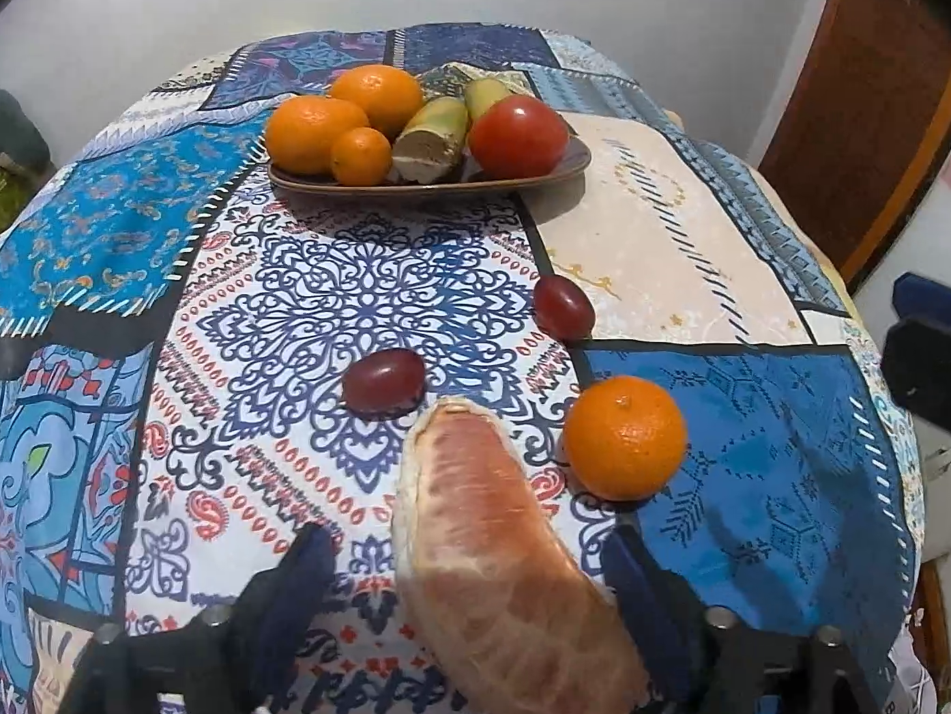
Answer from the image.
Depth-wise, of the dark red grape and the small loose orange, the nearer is the small loose orange.
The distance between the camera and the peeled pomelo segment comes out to 8.9 cm.
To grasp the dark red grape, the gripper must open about 2.8 cm.
